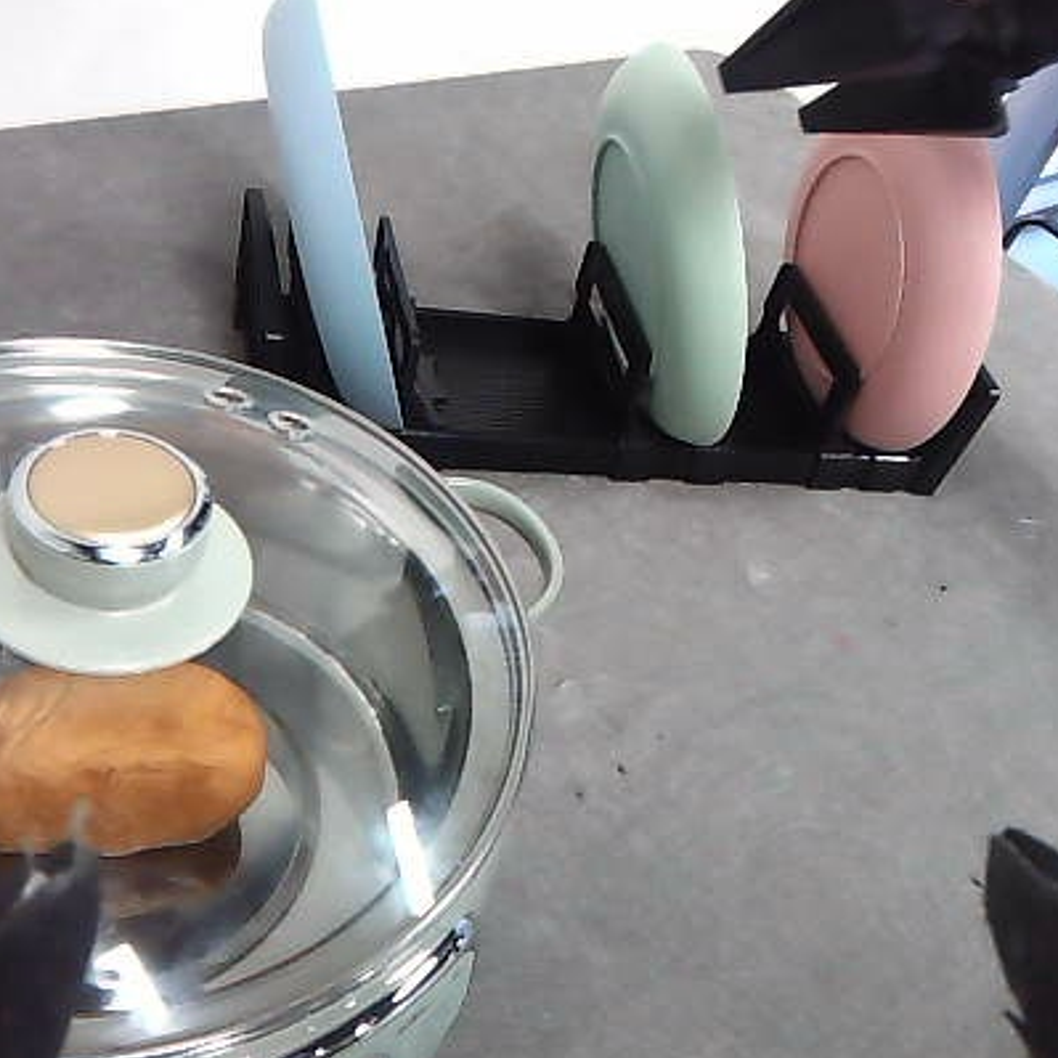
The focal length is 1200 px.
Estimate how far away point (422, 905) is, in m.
0.316
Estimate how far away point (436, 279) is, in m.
0.744
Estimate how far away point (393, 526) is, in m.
0.412
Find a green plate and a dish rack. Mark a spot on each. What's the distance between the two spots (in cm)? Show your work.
Green plate: pixel (666, 208), depth ≈ 54.2 cm
Dish rack: pixel (502, 393), depth ≈ 67.0 cm
Offset in the image plane ≈ 10.2 cm
Depth offset = 67.0 − 54.2 = 12.8 cm
Straight-line distance = √(offset in the image plane² + depth offset²) = √(10.2² + 12.8²) = 16.4 cm
